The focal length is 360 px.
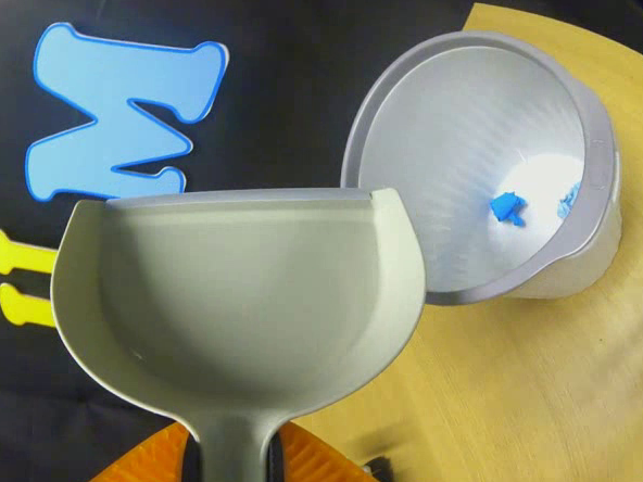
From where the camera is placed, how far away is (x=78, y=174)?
438 millimetres

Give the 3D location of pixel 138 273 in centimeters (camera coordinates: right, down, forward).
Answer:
(-9.3, 1.8, 16.0)

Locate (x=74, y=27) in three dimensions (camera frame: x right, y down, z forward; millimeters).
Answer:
(-316, -372, 316)

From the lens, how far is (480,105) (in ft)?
0.945

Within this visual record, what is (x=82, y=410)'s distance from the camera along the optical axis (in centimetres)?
71.3

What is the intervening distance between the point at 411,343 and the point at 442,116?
0.390 m

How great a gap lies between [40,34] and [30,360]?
0.821 metres

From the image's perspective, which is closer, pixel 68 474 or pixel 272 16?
pixel 272 16

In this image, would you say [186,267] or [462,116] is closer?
[186,267]

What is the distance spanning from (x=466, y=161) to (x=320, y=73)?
31.6cm

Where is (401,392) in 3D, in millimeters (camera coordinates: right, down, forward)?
(147, 274, 518)

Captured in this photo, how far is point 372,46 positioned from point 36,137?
1.888 feet

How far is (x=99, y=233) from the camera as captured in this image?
16.3 cm

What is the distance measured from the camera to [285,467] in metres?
0.093

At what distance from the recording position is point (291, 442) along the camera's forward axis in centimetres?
11.0

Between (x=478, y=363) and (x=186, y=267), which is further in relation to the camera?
(x=478, y=363)

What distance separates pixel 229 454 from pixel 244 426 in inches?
0.58

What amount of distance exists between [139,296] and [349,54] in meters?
0.547

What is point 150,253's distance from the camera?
0.540 ft

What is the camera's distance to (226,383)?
0.145 m

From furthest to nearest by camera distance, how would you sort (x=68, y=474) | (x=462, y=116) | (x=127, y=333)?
(x=68, y=474) > (x=462, y=116) > (x=127, y=333)

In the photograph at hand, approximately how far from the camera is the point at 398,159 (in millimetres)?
331

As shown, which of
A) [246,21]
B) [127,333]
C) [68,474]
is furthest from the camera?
[68,474]
